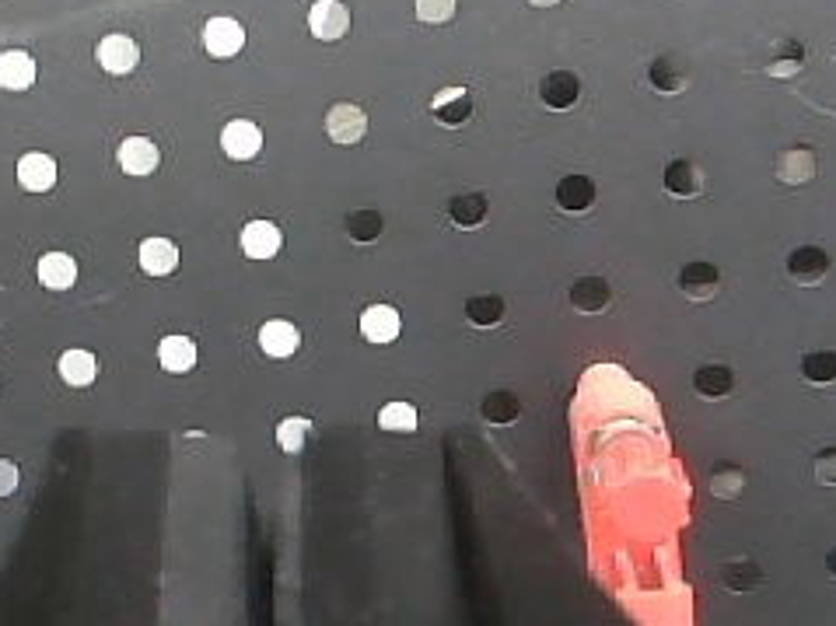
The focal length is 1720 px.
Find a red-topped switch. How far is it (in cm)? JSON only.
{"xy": [634, 491], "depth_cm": 24.2}
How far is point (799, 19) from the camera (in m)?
0.25
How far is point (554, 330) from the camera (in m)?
0.26
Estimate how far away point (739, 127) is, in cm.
25.4
